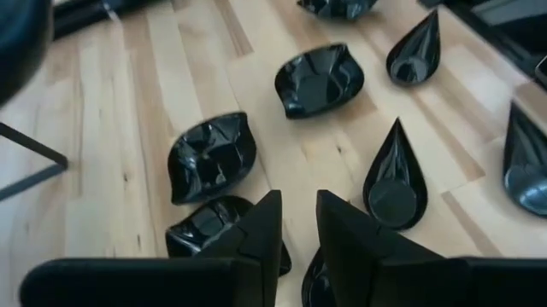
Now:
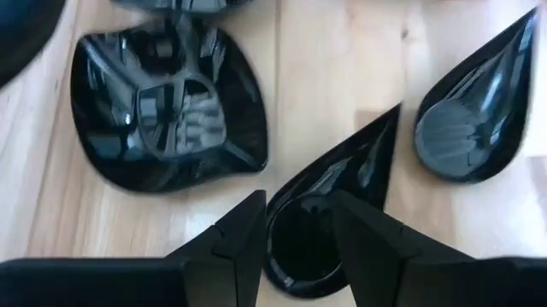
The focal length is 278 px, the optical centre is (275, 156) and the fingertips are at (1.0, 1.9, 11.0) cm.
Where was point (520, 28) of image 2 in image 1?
[395, 130]
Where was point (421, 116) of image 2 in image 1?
[368, 194]
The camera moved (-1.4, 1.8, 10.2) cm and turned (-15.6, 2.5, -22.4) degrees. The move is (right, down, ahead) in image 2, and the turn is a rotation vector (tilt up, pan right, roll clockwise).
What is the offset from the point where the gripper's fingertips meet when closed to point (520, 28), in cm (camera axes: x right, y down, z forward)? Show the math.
In image 1: (395, 130)
Lens distortion: small
Without the rotation = (395, 130) rotated by (15.6, -2.5, 22.4) degrees = (401, 101)
Shift in x = 401 − 520 = -119 px
Pixels from centre = 401 − 275 = 126 px
Depth = (focal length × move right − pixels from centre × move ahead) / shift = (278 × (-1.4) − 126 × 10.2) / (-119) = (-389.2 − 1285.2) / (-119) = -1674.4 / (-119) = 14.1 cm
Right of the camera ≈ 12.6 cm
Down from the camera ≈ -6.6 cm
From the fingertips = (right, down, depth) − fingertips = (12.6, -6.6, 14.1) − (1.0, 1.9, 11.0) = (11.6, -8.5, 3.1) cm
Would the fingertips close on that exact spot? no
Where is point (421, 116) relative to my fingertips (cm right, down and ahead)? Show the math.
In image 1: (368, 194)
Lens distortion: small
Without the rotation = (368, 194) rotated by (15.6, -2.5, 22.4) degrees = (347, 149)
Shift in x = 347 − 421 = -74 px
Pixels from centre = 347 − 275 = 72 px
Depth = (focal length × move right − pixels from centre × move ahead) / shift = (278 × (-1.4) − 72 × 10.2) / (-74) = (-389.2 − 734.4) / (-74) = -1123.6 / (-74) = 15.2 cm
Right of the camera = (x − centre x) × depth / focal length = (421 − 275) × 15.2 / 278 = 8.0 cm
Down from the camera = (y − centre y) × depth / focal length = (116 − 156) × 15.2 / 278 = -2.2 cm
From the fingertips = (right, down, depth) − fingertips = (8.0, -2.2, 15.2) − (1.0, 1.9, 11.0) = (7.0, -4.1, 4.2) cm
Would the fingertips close on that exact spot? no
